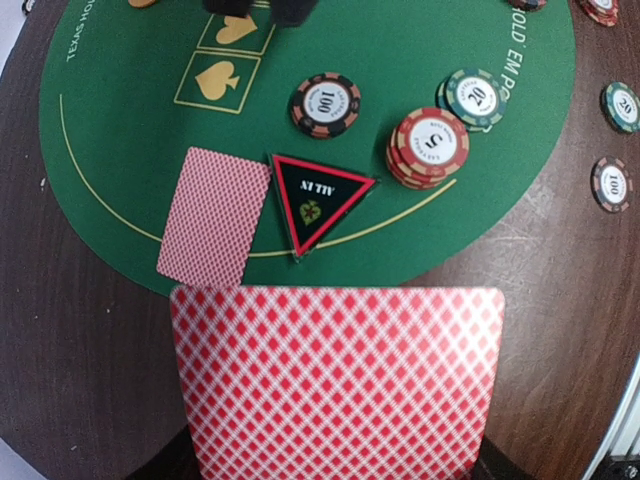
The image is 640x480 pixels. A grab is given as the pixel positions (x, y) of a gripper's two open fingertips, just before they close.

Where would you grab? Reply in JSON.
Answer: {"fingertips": [[276, 125], [376, 93]]}

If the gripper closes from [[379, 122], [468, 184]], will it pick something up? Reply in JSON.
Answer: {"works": true}

